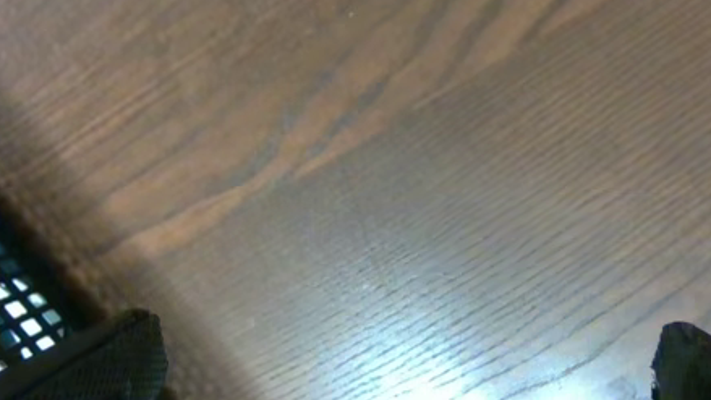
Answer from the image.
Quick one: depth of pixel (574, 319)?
Roughly 10.9 inches.

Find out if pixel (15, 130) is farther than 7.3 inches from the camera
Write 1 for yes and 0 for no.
1

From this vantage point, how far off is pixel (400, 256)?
That's 11.3 inches.

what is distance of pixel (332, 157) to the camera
The depth is 11.2 inches.

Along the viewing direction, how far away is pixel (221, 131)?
11.6 inches or so.

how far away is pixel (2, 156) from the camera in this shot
12.5 inches.

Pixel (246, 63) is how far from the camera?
That's 11.2 inches.

